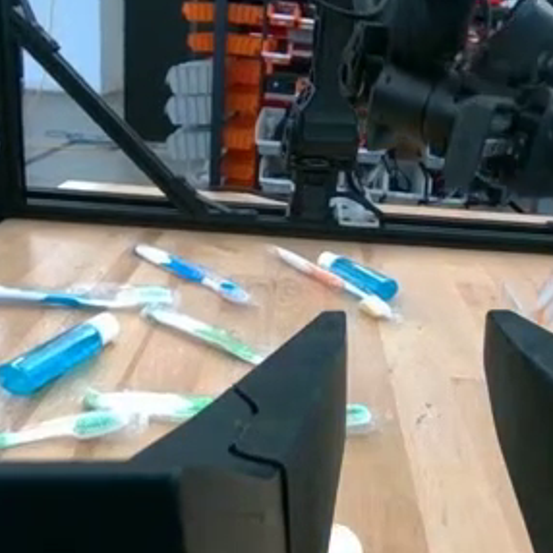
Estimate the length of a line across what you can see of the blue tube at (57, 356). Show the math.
Physical size: about 9.1 cm
Endpoints: (3, 386), (117, 325)
Size in the image = sqrt((117 - 3)^2 + (386 - 325)^2) = 129 px
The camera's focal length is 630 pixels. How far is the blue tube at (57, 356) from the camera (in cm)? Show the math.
Depth = focal length * physical size / size in the image = 630 * 9.1 / 129 = 44.4 cm
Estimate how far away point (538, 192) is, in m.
0.388
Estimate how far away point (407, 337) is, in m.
0.538
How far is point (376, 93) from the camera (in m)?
0.457
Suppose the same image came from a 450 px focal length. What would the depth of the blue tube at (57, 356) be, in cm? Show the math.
Depth = focal length * physical size / size in the image = 450 * 9.1 / 129 = 31.7 cm
